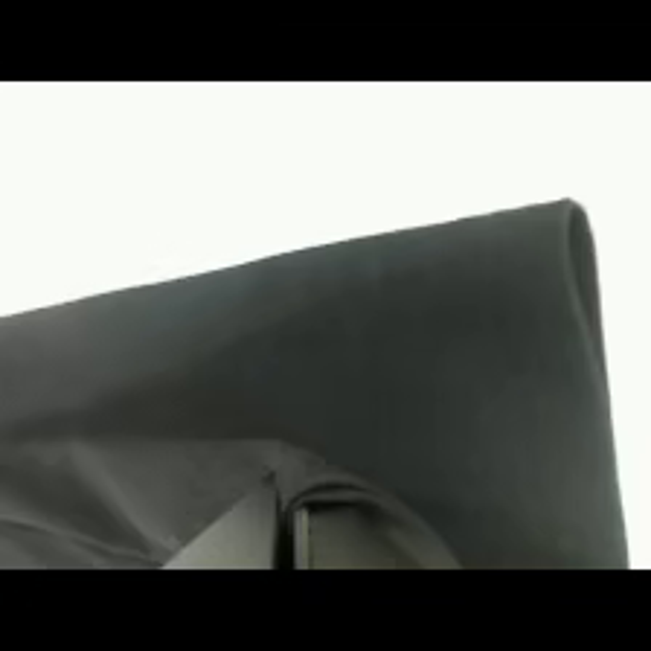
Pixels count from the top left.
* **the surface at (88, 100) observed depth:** 285 mm
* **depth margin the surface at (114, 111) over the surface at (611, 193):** 104 mm
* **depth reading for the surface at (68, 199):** 312 mm
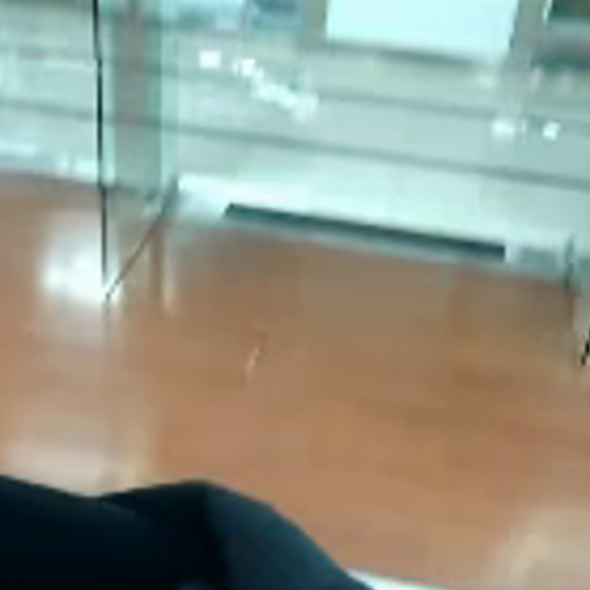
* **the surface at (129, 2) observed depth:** 1479 mm
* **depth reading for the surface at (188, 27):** 1487 mm
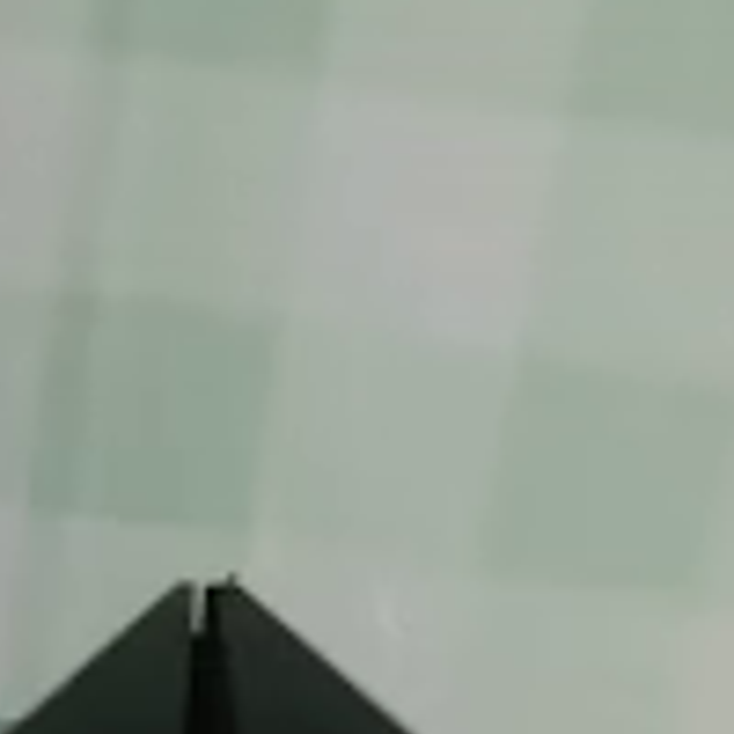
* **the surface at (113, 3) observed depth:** 286 mm
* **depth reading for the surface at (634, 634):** 315 mm
